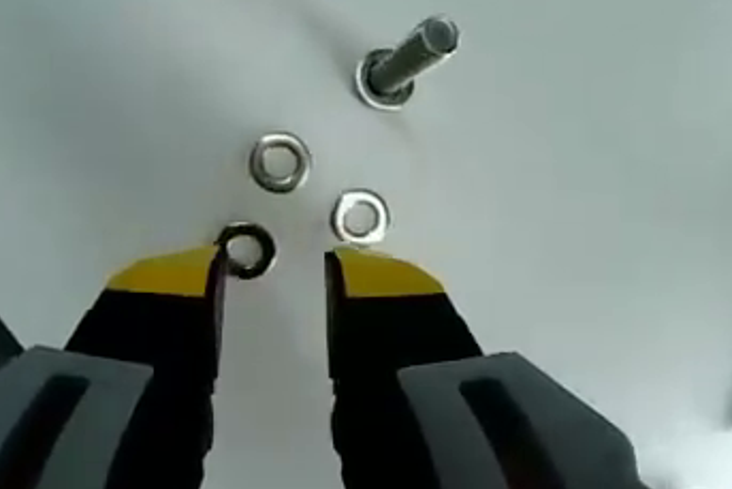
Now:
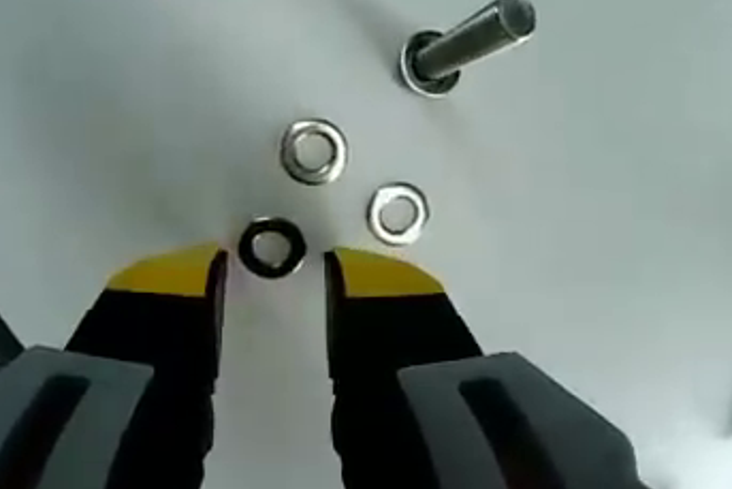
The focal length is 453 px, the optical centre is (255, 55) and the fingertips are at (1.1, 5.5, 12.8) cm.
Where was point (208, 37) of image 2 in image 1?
[182, 60]
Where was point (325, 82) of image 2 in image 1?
[290, 98]
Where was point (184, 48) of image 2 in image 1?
[160, 70]
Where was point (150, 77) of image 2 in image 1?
[131, 98]
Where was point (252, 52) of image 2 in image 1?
[222, 73]
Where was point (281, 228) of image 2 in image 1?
[254, 233]
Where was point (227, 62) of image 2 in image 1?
[199, 83]
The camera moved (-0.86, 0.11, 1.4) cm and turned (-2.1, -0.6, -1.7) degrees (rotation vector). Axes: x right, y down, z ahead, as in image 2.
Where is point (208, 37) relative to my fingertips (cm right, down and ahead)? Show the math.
Same point in image 1: (182, 60)
Lens distortion: small
Corrected for the turn = (182, 60) rotated by (2.1, 0.6, 1.7) degrees = (187, 41)
Disparity in x = 187 − 208 = -21 px
Pixels from centre = 187 − 255 = -68 px
Depth = (focal length × move right − pixels from centre × move ahead) / disparity = (453 × (-0.86) − (-68) × 1.4) / (-21) = (-389.58 − (-95.2)) / (-21) = -294.38 / (-21) = 14.0 cm
Right of the camera = (x − centre x) × depth / focal length = (208 − 255) × 14.0 / 453 = -1.5 cm
Down from the camera = (y − centre y) × depth / focal length = (37 − 55) × 14.0 / 453 = -0.6 cm
Offset = (right, down, depth) − fingertips = (-1.5, -0.6, 14.0) − (1.1, 5.5, 12.8) = (-2.6, -6.1, 1.2) cm
Would closing now pinch that exact spot? no
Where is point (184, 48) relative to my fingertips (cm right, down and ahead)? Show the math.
Same point in image 1: (160, 70)
Lens distortion: small
Corrected for the turn = (160, 70) rotated by (2.1, 0.6, 1.7) degrees = (165, 51)
Disparity in x = 165 − 184 = -19 px
Pixels from centre = 165 − 255 = -90 px
Depth = (focal length × move right − pixels from centre × move ahead) / disparity = (453 × (-0.86) − (-90) × 1.4) / (-19) = (-389.58 − (-126)) / (-19) = -263.58 / (-19) = 13.9 cm
Right of the camera = (x − centre x) × depth / focal length = (184 − 255) × 13.9 / 453 = -2.2 cm
Down from the camera = (y − centre y) × depth / focal length = (48 − 55) × 13.9 / 453 = -0.2 cm
Offset = (right, down, depth) − fingertips = (-2.2, -0.2, 13.9) − (1.1, 5.5, 12.8) = (-3.3, -5.7, 1.1) cm
Would closing now pinch that exact spot? no
